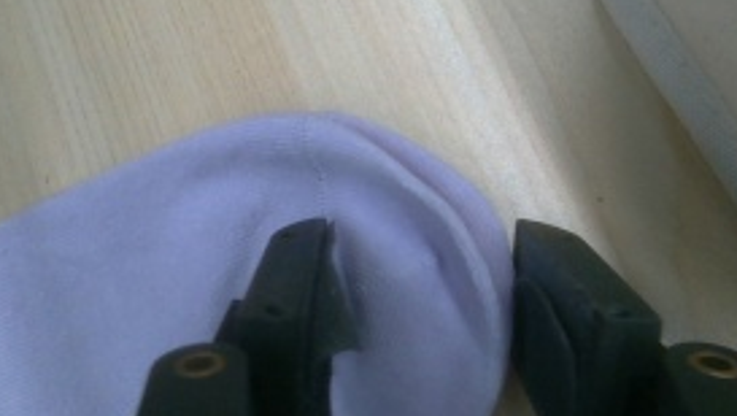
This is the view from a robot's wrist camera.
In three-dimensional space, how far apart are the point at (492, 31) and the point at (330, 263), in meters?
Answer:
It's about 0.069 m.
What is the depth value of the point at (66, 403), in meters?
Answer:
I'd estimate 0.097 m.
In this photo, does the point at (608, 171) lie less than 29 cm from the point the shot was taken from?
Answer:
Yes.
